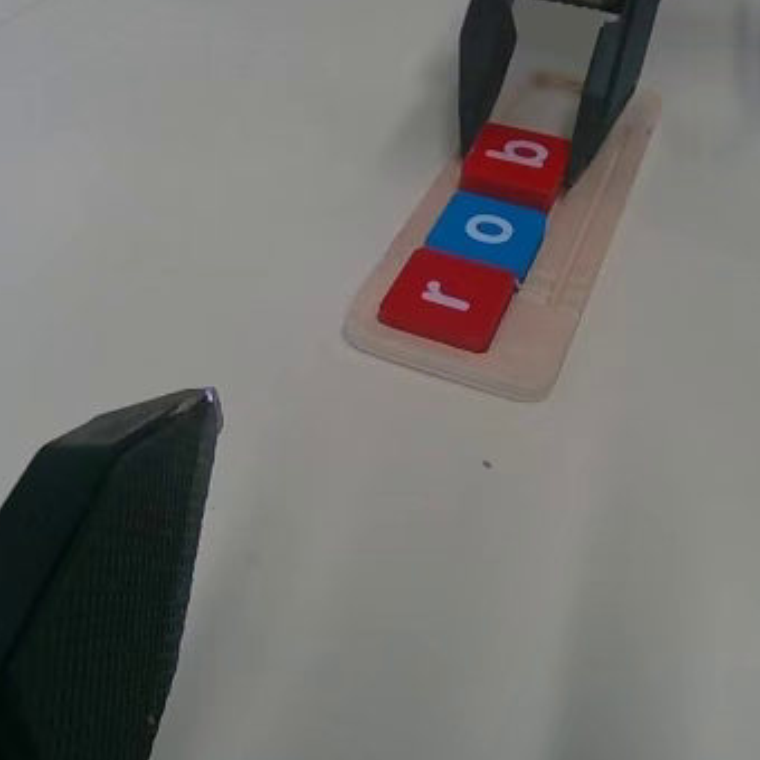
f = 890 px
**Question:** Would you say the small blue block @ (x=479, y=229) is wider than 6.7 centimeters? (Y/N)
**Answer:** N

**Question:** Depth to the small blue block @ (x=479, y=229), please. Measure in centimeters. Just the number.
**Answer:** 27.6

